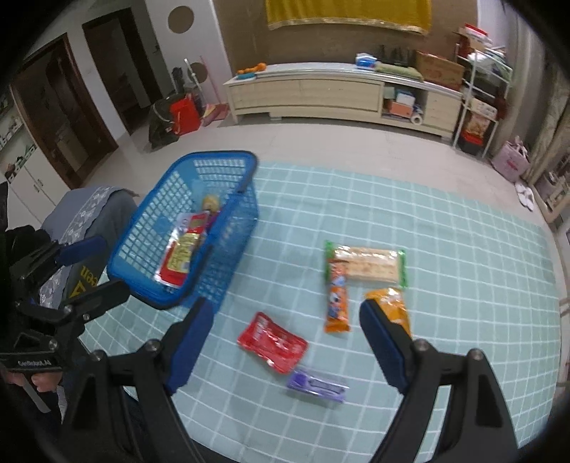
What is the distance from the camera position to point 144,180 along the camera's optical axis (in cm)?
138.0

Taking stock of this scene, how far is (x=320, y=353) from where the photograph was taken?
26.7cm

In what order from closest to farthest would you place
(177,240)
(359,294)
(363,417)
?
(363,417), (359,294), (177,240)

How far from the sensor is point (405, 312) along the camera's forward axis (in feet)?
0.89

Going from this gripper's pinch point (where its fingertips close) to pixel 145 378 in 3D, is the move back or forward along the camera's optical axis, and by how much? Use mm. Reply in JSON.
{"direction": "back", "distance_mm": 79}

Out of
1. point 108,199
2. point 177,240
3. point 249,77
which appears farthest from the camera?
point 249,77

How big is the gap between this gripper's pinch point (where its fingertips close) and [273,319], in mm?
191

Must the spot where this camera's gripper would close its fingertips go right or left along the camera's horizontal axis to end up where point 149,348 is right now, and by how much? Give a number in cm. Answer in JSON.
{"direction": "left", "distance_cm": 5.4}

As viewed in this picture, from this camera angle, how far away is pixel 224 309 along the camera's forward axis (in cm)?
32.0

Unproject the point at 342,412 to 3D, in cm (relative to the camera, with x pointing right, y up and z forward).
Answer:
(7.4, -22.6, 21.7)

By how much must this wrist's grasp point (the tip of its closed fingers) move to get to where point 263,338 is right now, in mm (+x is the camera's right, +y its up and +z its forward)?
(-33, -99, 154)

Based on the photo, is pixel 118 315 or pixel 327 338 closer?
pixel 327 338

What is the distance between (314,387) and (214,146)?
1.58 m

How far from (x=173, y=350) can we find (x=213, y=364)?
25.8cm

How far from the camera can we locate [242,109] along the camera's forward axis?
1447 millimetres

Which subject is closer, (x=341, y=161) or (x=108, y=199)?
(x=108, y=199)

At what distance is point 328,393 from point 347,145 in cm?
130.3

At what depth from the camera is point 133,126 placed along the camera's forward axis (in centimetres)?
227.9

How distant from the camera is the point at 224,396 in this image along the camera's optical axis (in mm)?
244

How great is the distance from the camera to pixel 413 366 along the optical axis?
6.1cm

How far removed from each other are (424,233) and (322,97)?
1319mm

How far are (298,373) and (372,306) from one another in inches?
7.78

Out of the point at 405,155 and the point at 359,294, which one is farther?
the point at 405,155

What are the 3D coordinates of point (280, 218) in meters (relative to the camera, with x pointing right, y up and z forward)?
(-0.010, 0.043, 0.403)

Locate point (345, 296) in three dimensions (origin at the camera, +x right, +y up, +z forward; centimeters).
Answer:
(8.2, -7.6, 28.8)

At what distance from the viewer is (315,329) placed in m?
0.29

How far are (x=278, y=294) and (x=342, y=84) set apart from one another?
4.613 ft
